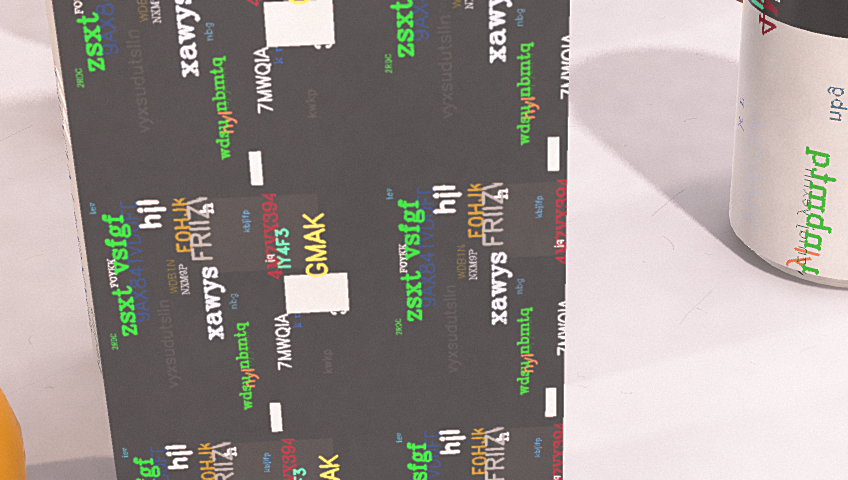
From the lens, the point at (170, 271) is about 339 mm away.
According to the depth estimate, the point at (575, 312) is 516 mm from the camera.
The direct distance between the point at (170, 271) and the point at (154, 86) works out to 40 mm.
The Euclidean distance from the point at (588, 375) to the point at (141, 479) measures 164 mm.
